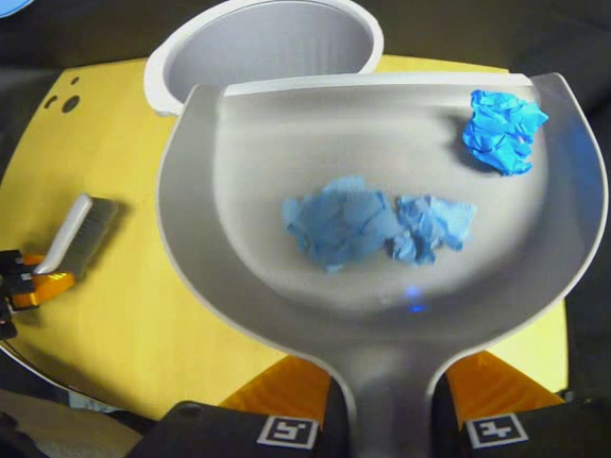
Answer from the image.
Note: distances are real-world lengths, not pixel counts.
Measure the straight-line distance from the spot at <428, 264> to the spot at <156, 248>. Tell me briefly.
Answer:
Just about 0.401m.
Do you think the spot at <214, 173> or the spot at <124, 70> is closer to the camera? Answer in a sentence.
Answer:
The closer one is the spot at <214, 173>.
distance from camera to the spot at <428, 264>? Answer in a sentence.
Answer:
It's roughly 0.152m from the lens.
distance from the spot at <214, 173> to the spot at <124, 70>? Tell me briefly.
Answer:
About 0.660m, straight-line.
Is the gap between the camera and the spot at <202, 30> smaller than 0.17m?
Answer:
no
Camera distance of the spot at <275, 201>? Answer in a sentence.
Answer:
Its depth is about 0.175m.
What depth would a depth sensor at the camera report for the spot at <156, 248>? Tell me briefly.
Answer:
Maybe 0.449m.
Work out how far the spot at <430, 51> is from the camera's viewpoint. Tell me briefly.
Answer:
Around 0.467m.
